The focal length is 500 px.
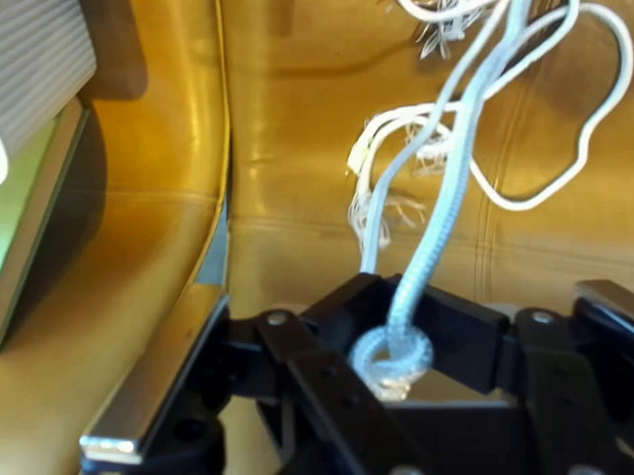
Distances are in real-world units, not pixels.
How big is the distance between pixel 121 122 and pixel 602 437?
400 mm

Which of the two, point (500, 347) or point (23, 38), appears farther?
point (23, 38)

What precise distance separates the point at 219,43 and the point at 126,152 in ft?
0.411

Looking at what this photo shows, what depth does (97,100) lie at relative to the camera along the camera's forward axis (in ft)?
1.298

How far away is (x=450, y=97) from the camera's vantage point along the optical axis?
0.357 m

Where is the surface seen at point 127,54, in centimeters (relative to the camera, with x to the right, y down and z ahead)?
(-14.2, -13.7, 36.9)

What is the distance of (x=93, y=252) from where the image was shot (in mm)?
388

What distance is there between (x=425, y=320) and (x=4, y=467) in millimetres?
258

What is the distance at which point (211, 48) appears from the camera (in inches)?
14.14

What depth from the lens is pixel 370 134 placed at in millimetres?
385

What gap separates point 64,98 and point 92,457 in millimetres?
309

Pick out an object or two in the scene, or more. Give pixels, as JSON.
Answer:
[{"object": "rope", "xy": [448, 193]}]

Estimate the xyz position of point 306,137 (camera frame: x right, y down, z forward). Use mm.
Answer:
(-9, -78, 390)

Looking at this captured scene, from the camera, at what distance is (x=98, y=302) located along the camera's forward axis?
0.351 meters

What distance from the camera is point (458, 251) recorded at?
0.422 metres

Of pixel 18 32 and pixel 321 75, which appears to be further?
pixel 321 75

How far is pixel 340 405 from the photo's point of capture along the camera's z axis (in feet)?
0.283

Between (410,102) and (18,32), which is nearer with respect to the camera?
(18,32)
